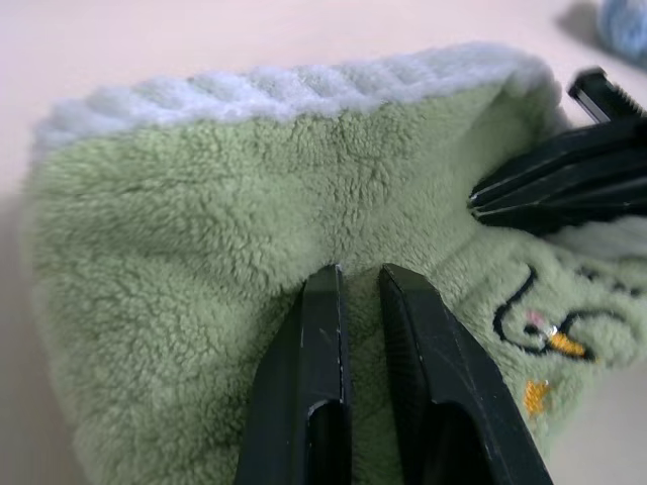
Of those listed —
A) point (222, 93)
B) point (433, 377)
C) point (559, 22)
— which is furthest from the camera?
point (559, 22)

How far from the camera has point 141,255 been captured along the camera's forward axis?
7.1 centimetres

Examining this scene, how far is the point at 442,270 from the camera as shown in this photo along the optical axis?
4.39 inches

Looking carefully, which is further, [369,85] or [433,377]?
[369,85]

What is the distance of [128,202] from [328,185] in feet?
0.140

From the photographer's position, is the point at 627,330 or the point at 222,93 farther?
the point at 627,330

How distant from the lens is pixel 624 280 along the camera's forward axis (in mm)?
127

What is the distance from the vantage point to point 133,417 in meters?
0.066

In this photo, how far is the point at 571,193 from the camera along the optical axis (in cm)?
11.9

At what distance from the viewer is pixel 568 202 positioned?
0.118 metres

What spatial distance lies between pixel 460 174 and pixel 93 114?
96 mm

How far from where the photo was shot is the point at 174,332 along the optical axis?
7.1 centimetres

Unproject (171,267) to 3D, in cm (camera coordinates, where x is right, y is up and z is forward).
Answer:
(-2.8, -0.4, 7.4)

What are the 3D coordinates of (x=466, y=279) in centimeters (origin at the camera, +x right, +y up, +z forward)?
(4.0, -1.0, 11.1)

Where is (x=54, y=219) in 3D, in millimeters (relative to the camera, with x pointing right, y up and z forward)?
(-45, 4, 66)

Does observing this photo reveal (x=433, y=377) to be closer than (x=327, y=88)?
Yes

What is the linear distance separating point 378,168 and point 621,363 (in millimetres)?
83

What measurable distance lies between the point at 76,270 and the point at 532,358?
101 mm

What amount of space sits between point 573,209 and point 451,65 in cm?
5.8

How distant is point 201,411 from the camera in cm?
7.1

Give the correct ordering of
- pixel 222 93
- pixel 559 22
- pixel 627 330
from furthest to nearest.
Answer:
1. pixel 559 22
2. pixel 627 330
3. pixel 222 93

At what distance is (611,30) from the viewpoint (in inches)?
11.72
